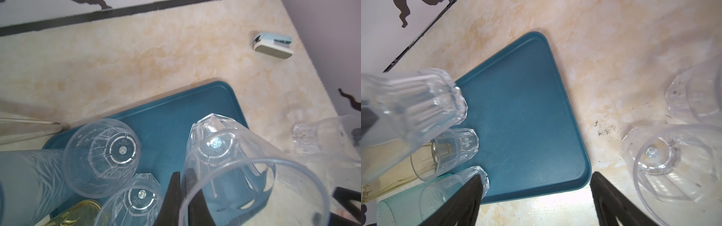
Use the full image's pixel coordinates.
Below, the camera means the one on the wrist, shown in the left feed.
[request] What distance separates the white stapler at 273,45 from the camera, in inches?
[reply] 12.7
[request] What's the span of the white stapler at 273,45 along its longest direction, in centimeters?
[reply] 9.6
